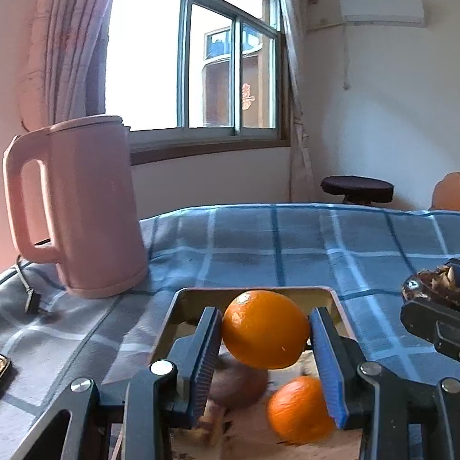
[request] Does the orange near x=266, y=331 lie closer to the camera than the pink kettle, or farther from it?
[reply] closer
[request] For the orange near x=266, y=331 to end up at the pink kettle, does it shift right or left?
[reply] left
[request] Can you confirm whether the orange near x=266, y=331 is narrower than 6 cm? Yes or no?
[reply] Yes
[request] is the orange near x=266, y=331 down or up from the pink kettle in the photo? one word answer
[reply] down
